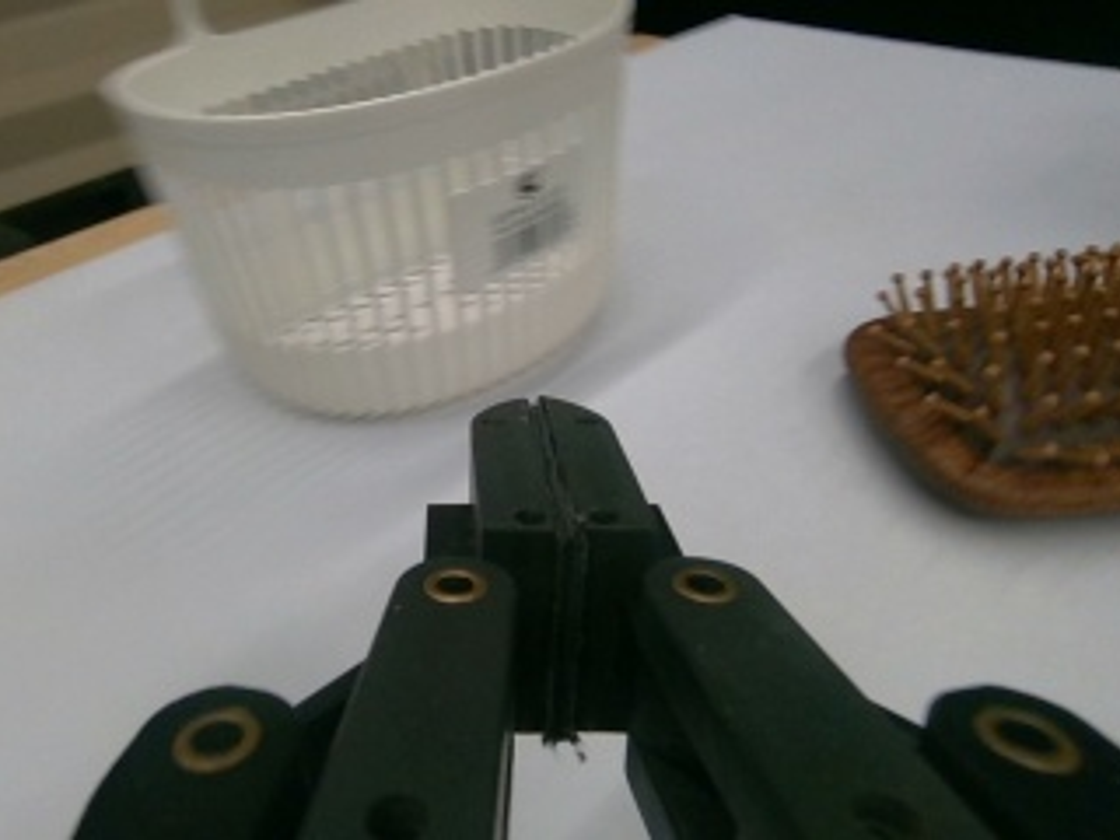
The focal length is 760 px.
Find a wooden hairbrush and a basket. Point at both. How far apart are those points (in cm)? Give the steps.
Wooden hairbrush: at (1023, 362), depth ≈ 19.8 cm
Basket: at (376, 138), depth ≈ 18.5 cm
Difference in the image plane ≈ 17.7 cm
Depth difference = 19.8 − 18.5 = 1.3 cm
Total distance = √(difference in the image plane² + depth difference²) = √(17.7² + 1.3²) = 17.7 cm
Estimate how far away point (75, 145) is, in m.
1.27
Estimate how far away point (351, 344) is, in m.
0.23
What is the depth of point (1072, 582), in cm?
17.4
